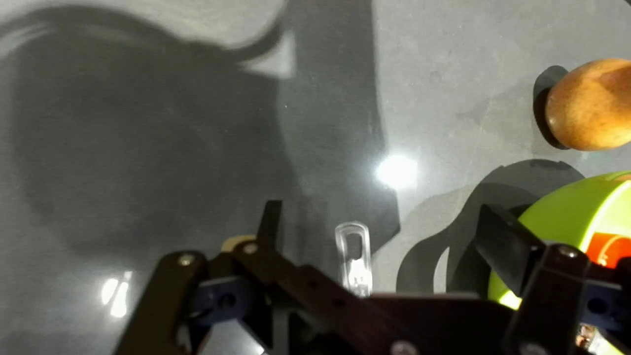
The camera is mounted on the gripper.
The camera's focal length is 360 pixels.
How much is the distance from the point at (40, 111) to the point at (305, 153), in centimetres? In the real scene, the point at (40, 111) and the point at (305, 153) are separated by 14.0 cm, point to point.
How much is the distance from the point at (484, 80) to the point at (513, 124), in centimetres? In the real scene, the point at (484, 80) and the point at (513, 124) are separated by 4.4 cm, point to point.
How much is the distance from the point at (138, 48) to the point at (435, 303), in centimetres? In the real scene, the point at (138, 48) and the point at (435, 303) are separated by 19.3 cm, point to point.
